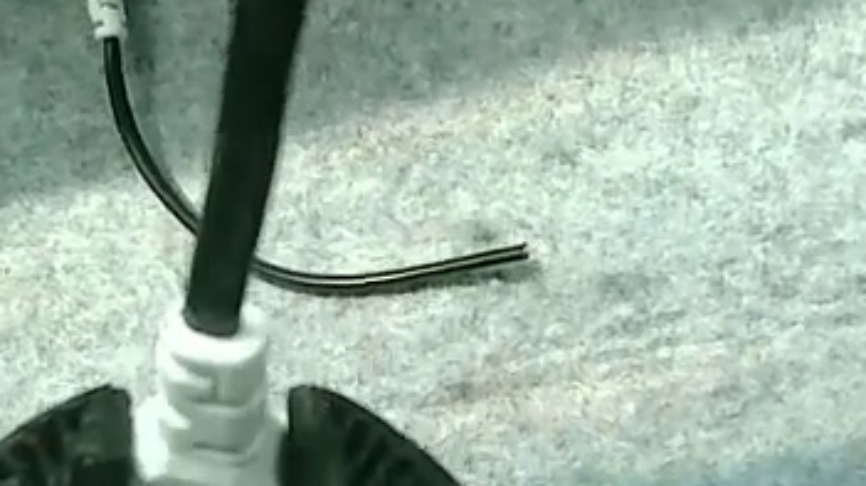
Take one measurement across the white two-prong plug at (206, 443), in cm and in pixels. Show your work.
True size ≈ 1.5 cm
Opposite edges: (133, 434), (280, 452)
Size in the image = √((280 - 133)² + (452 - 434)²) = 148 px
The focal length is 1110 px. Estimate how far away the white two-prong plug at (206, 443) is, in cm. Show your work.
Distance from the camera = focal length · true size / size in the image = 1110 · 1.5 / 148 = 11.2 cm
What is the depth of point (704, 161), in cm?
23.8
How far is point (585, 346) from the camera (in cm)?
24.0
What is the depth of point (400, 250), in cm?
25.0
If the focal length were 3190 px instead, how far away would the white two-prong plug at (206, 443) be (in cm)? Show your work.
Distance from the camera = focal length · true size / size in the image = 3190 · 1.5 / 148 = 32.3 cm
